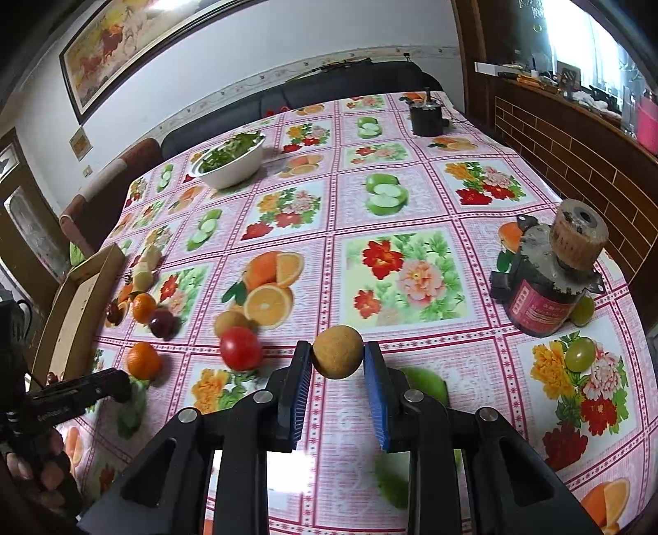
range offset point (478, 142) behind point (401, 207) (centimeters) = 6.7
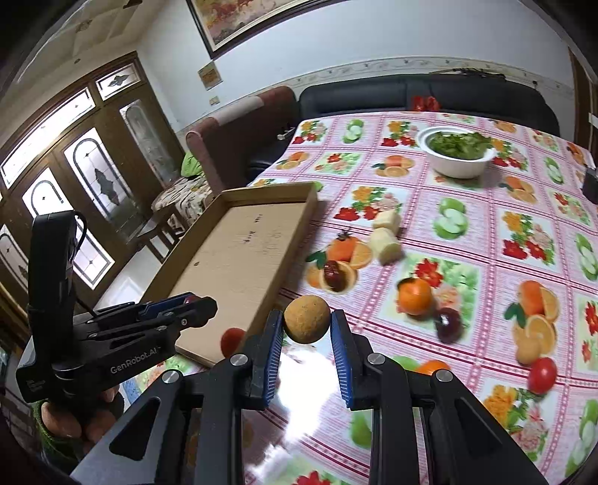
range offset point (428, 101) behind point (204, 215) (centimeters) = 53.2
